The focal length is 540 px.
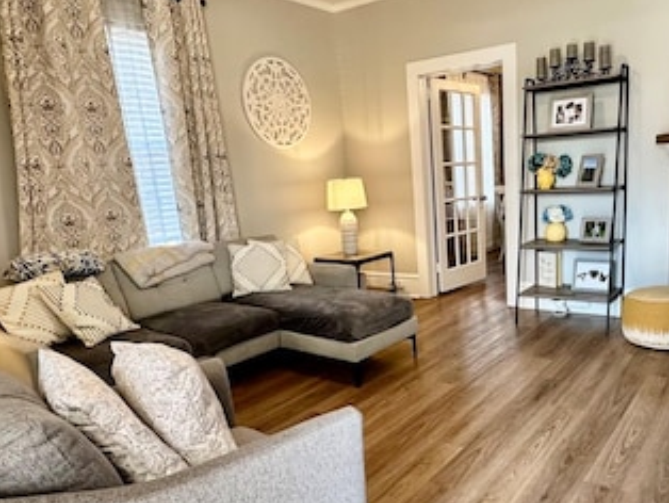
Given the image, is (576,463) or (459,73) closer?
(576,463)

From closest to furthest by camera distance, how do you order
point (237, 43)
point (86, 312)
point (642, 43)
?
point (86, 312) → point (642, 43) → point (237, 43)

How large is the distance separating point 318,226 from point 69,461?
13.8ft

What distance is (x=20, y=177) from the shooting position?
3.36 metres

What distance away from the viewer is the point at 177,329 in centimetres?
314

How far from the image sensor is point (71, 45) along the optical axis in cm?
358

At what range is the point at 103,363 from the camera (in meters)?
2.65

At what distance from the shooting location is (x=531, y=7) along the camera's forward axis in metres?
4.13

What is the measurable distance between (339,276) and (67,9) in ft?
7.48

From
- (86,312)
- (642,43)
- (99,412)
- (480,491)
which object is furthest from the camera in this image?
(642,43)

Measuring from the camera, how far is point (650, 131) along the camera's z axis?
143 inches

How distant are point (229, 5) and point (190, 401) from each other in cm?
381

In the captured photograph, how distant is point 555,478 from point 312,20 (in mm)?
4452

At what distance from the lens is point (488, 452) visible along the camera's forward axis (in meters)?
2.24

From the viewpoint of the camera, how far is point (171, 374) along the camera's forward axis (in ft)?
4.76

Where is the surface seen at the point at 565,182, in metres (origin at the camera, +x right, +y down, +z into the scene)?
(1.84, -0.54, 4.11)

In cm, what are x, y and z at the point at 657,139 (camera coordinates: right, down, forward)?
(209, -72, 329)

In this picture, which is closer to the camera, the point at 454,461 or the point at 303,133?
the point at 454,461

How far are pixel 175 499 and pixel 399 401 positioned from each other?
2.01 meters

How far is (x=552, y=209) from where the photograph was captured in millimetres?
4164

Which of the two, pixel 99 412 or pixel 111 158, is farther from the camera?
pixel 111 158

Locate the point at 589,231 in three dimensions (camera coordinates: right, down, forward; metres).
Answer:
(2.01, -0.15, 4.02)

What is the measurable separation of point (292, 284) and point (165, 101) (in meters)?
1.52
